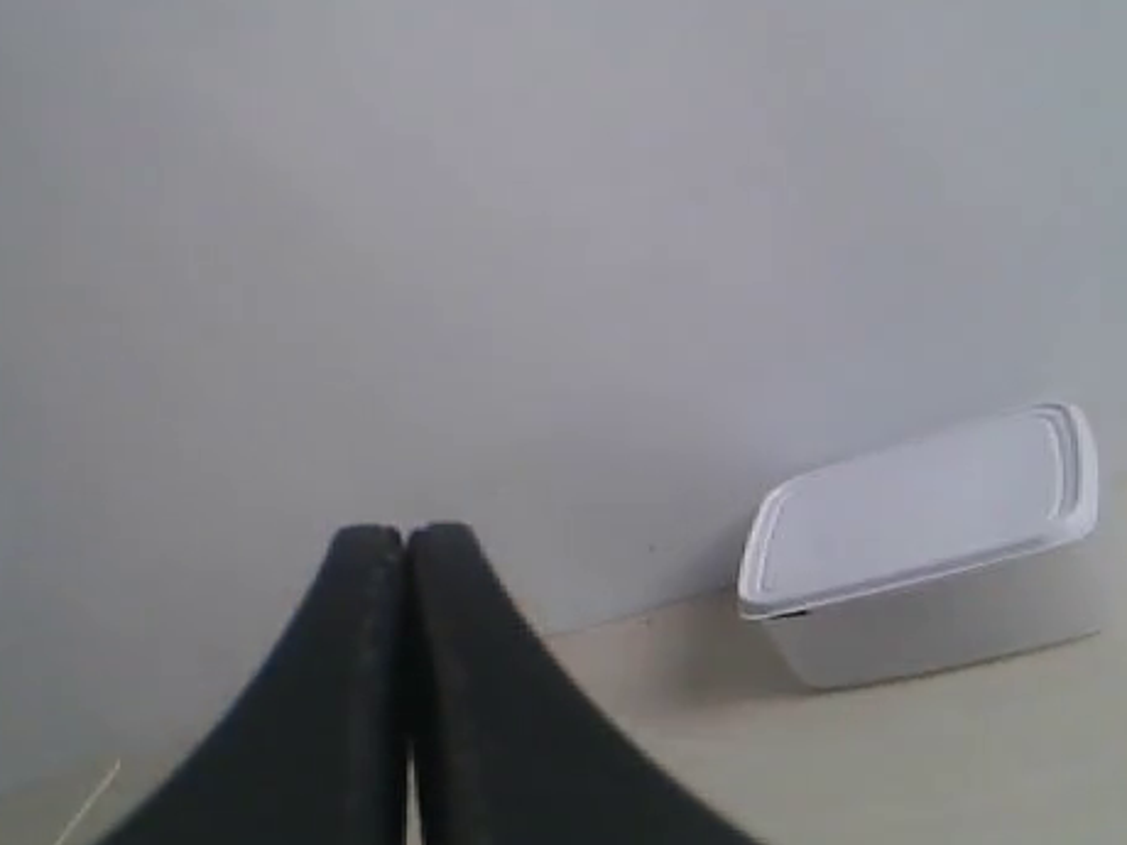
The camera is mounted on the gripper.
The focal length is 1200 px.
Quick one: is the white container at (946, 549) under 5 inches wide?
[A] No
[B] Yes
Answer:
[A]
